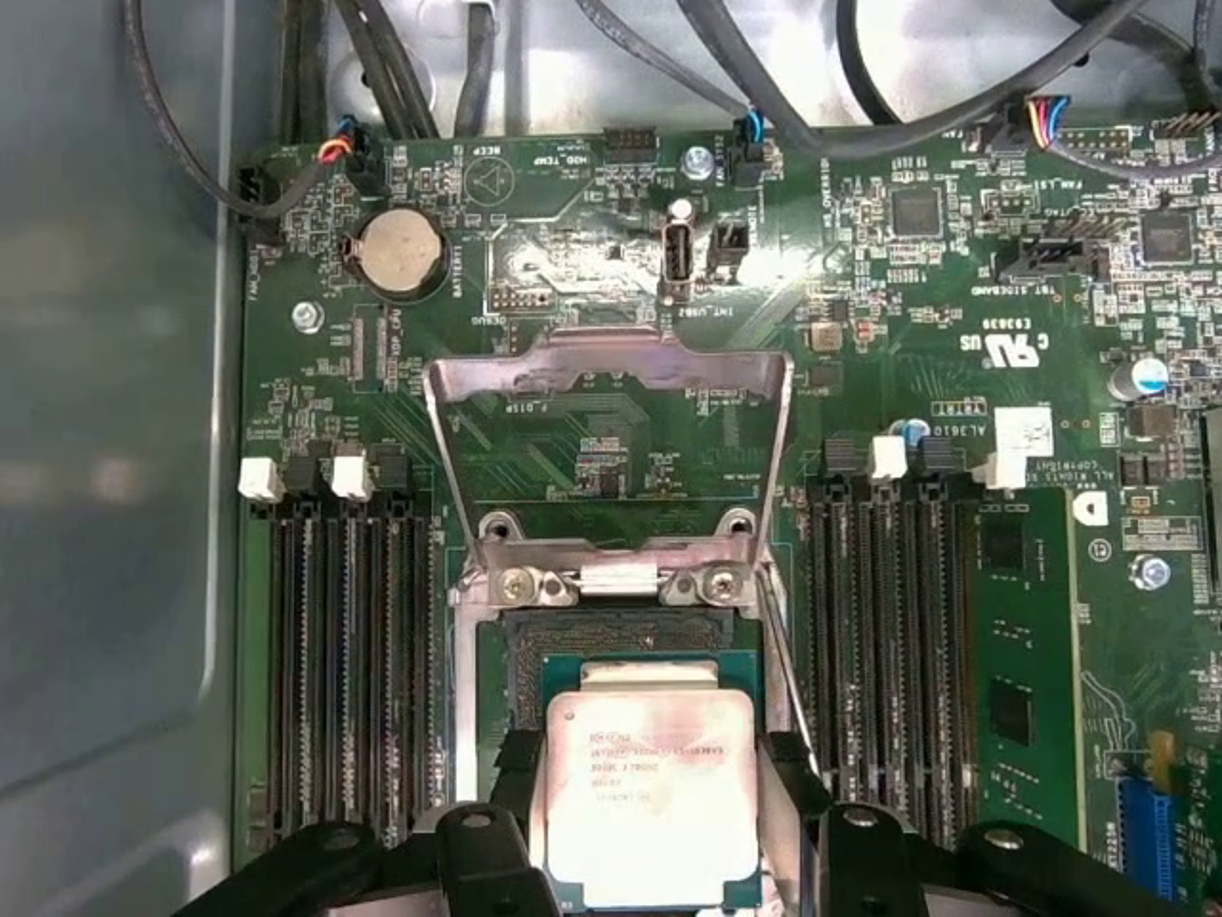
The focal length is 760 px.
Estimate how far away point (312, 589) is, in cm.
17.5
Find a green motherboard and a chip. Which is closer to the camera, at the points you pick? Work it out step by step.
Green motherboard: pixel (1007, 648), depth ≈ 15.4 cm
Chip: pixel (913, 205), depth ≈ 17.9 cm
Compare the depths: 15.4 < 17.9
Closer to the camera: green motherboard
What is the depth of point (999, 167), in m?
0.179
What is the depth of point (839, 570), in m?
0.171
